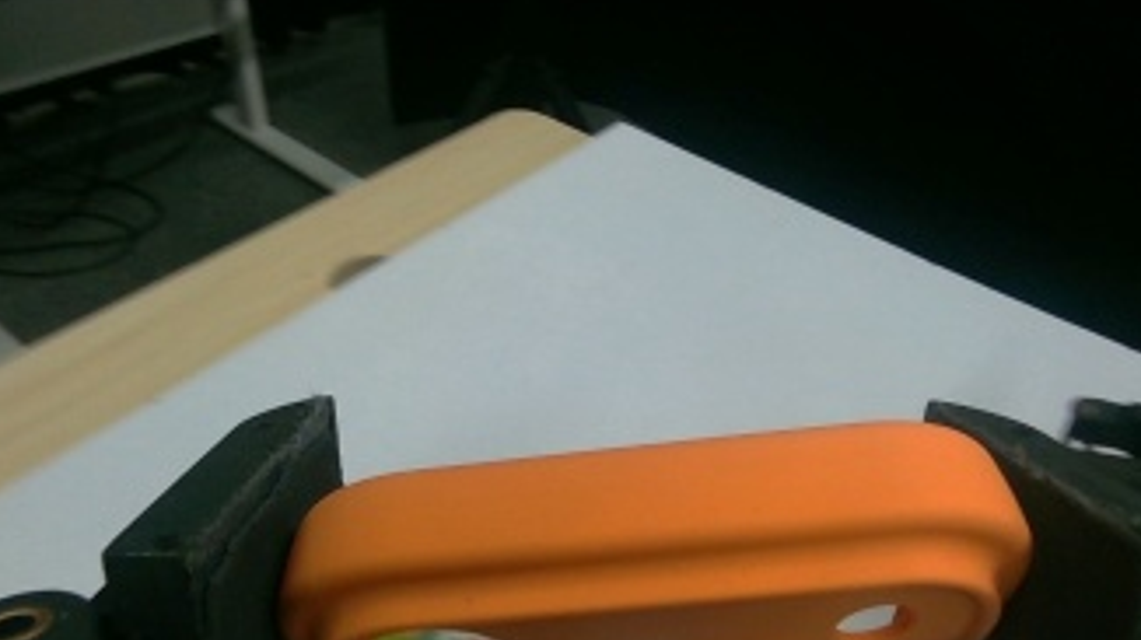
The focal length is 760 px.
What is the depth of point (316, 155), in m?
1.735
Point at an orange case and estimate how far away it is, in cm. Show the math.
Location: (701, 554)
Edge pixels: (285, 630), (995, 614)
Size in the image = sqrt((995 - 285)**2 + (630 - 614)**2) = 710 px
Real size ~ 6.9 cm
Distance from the camera = focal length * real size / size in the image = 760 * 6.9 / 710 = 7.4 cm
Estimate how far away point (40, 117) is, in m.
1.755
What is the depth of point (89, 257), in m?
1.455
